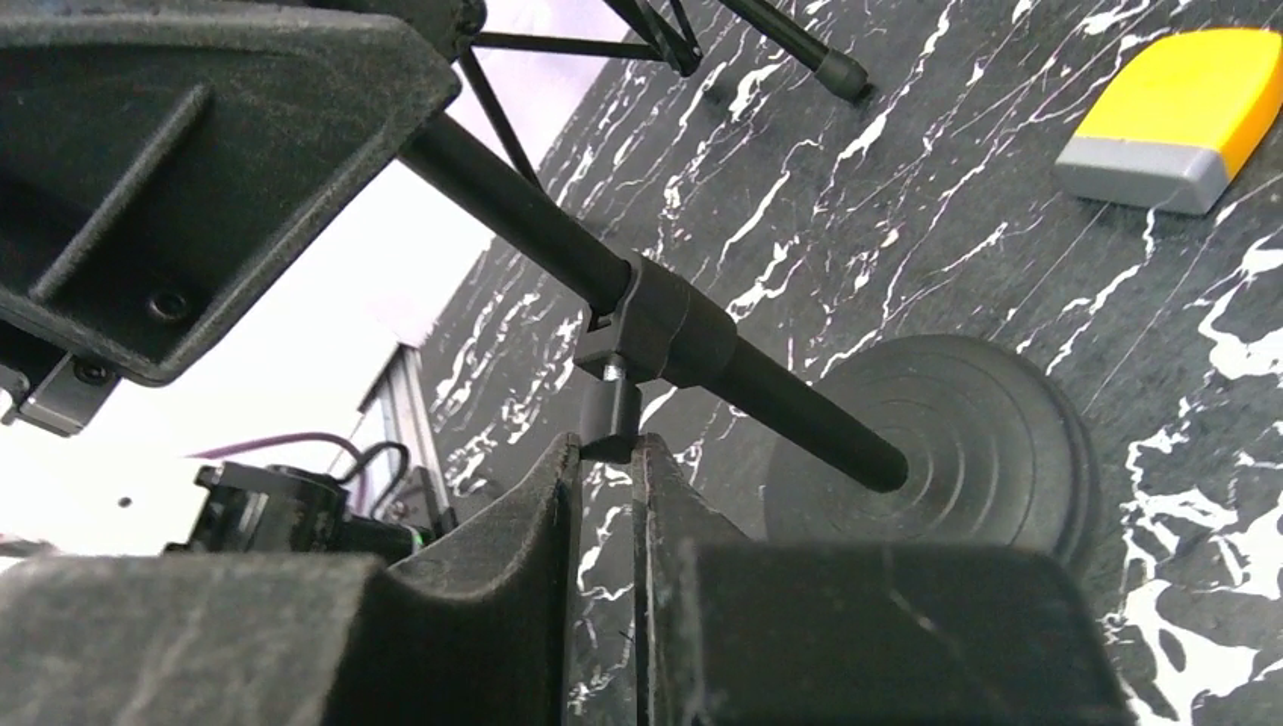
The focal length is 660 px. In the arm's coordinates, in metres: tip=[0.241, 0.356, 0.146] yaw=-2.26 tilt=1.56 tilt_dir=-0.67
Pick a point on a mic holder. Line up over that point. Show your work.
Mic holder: pixel (984, 424)
Going straight down, the gripper lands at: (608, 447)
Offset right in the image ≈ 0.047 m
Offset up in the image ≈ 0.042 m
Image right, in the arm's axes = (cos(yaw), sin(yaw)) = (cos(-2.26), sin(-2.26)) = (-0.636, -0.772)
Image up, in the arm's axes = (-sin(yaw), cos(yaw)) = (0.772, -0.636)
Move = offset right × image right + offset up × image up = 0.047 × (-0.636, -0.772) + 0.042 × (0.772, -0.636) = (0.003, -0.063) m
Goal = tip + move = (0.241, 0.356) + (0.003, -0.063) = (0.244, 0.293) m
Distance to move = √(0.003² + (-0.063)²) = 0.063 m
Lined up before the move (within 0.02 m)? 0.063 ≥ 0.02, so no
